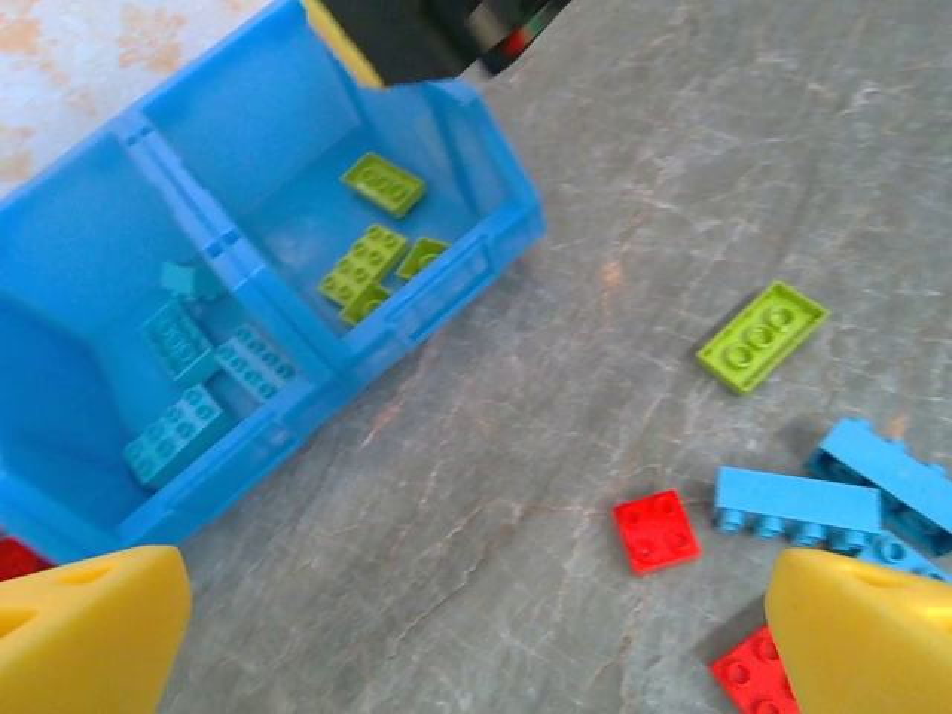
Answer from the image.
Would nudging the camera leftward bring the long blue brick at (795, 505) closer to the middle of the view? no
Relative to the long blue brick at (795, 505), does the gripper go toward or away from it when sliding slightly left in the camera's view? away from
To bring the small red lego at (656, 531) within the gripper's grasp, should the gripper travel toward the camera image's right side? yes
